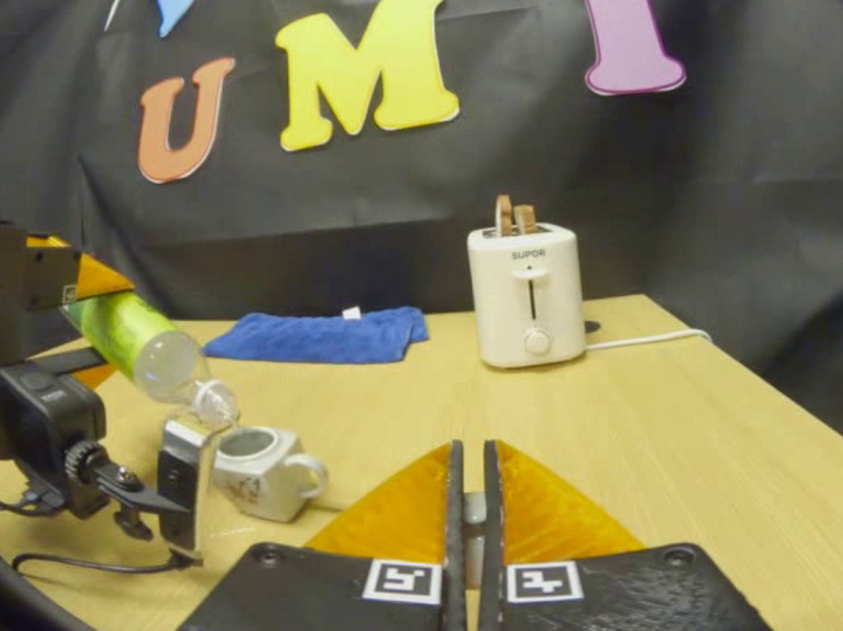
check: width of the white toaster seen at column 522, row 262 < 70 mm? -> No
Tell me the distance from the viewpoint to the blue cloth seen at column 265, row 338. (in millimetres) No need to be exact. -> Approximately 660 mm
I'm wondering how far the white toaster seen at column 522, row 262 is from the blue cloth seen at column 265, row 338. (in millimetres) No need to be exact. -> Approximately 438 mm
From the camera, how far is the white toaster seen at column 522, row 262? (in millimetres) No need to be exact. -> Approximately 479 mm
